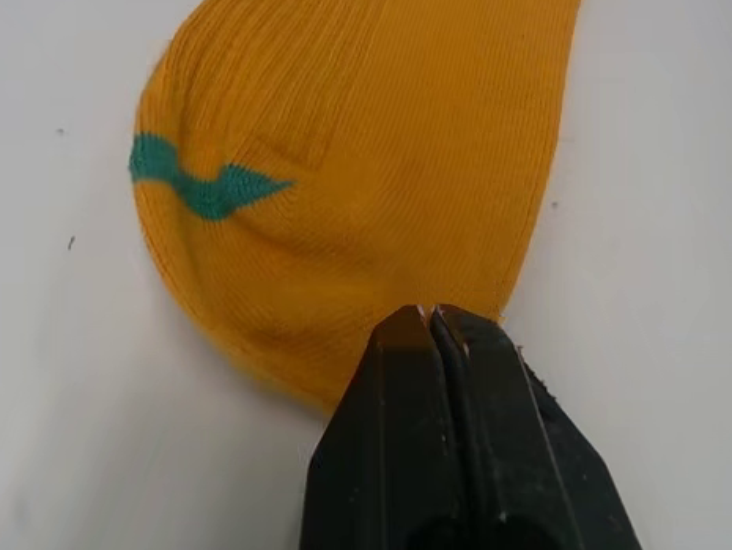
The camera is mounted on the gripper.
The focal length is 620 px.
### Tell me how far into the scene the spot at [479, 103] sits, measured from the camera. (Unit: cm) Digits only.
12.3

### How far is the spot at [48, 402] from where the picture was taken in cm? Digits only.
9.9

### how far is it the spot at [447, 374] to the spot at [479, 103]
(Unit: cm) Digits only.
6.8

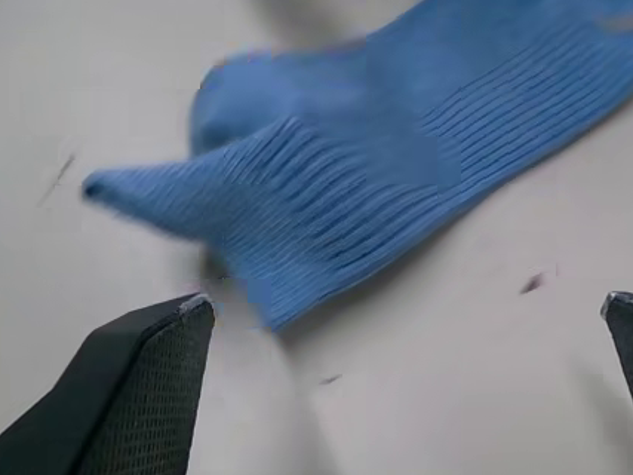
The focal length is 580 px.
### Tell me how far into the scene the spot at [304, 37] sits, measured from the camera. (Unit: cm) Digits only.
21.5

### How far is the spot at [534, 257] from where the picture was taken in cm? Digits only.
15.5

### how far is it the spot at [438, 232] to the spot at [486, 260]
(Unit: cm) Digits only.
1.6

